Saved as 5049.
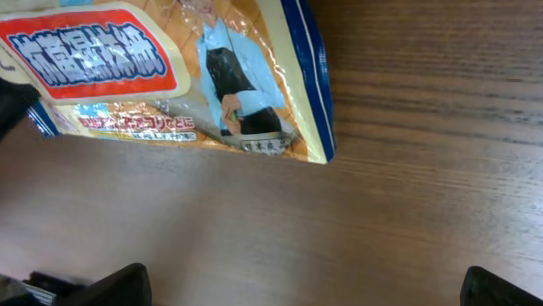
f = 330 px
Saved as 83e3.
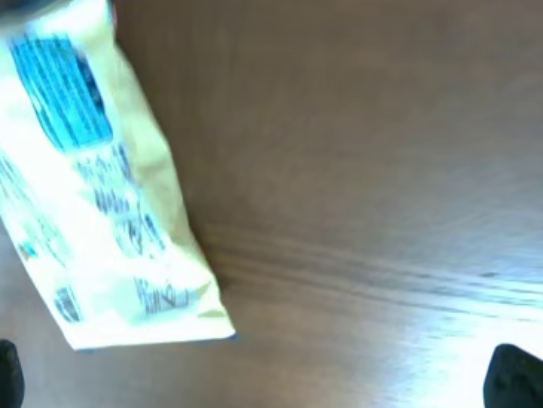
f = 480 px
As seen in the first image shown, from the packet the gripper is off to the right.
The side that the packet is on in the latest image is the left.
